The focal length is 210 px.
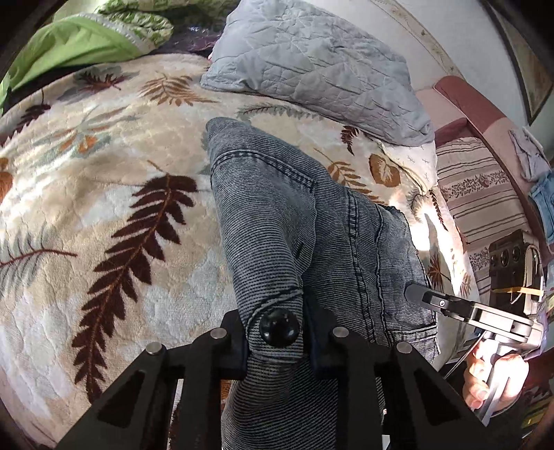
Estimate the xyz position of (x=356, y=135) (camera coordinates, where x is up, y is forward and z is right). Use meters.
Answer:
(0.259, 0.464, 0.202)

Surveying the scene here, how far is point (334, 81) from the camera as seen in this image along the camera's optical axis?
350 millimetres

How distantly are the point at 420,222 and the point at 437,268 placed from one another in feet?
0.32

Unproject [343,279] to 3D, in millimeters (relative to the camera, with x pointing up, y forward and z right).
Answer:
(-29, 141, 47)

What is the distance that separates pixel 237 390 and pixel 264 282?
5.1cm

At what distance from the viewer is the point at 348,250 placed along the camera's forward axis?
15.3 cm

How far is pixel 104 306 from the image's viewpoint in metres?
0.11

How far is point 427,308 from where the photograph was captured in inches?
5.97

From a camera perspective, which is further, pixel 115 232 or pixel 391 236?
pixel 391 236

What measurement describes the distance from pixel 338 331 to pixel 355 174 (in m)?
0.34

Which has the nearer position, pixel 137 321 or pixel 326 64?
pixel 137 321

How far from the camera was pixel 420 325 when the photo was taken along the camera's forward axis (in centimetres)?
15.5

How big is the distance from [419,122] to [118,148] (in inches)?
25.75

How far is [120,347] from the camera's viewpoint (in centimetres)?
9.9

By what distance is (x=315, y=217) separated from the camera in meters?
0.15

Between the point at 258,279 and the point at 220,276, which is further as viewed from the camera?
the point at 220,276

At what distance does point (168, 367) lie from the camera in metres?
0.06
